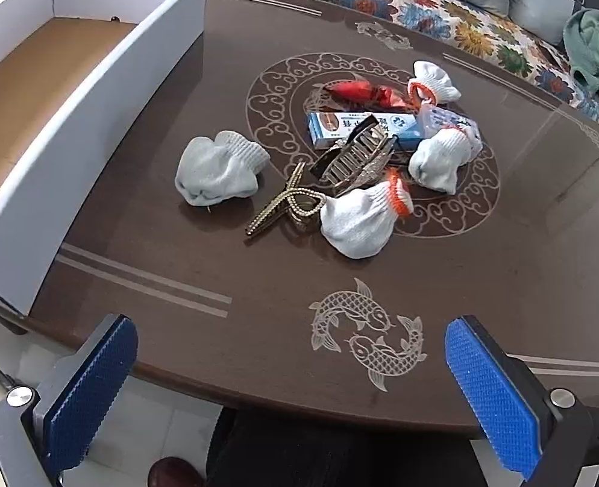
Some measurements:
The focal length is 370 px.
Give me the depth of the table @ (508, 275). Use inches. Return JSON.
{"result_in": 15.5}

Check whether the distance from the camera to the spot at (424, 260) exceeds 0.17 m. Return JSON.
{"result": true}

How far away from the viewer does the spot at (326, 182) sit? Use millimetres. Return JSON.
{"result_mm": 401}

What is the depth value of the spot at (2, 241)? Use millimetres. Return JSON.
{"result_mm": 207}

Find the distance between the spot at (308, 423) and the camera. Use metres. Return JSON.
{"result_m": 0.288}

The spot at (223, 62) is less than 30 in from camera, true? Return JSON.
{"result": true}

